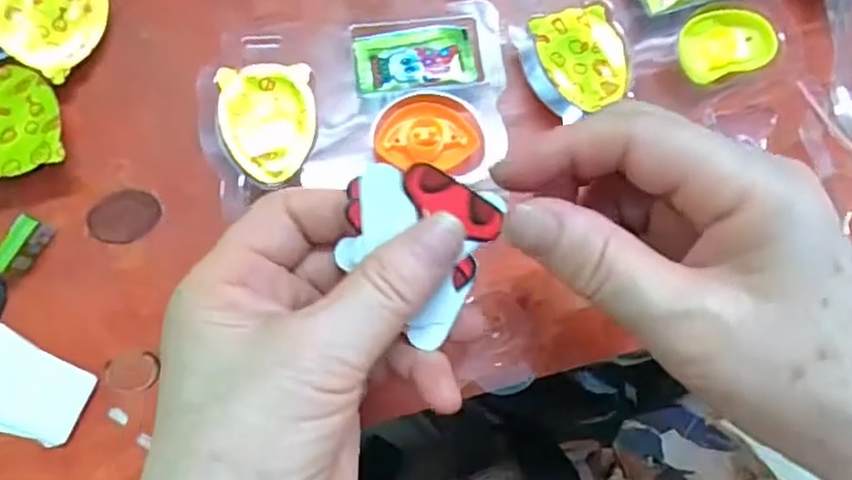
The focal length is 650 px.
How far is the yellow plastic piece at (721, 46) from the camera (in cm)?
31.3
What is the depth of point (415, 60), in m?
0.297
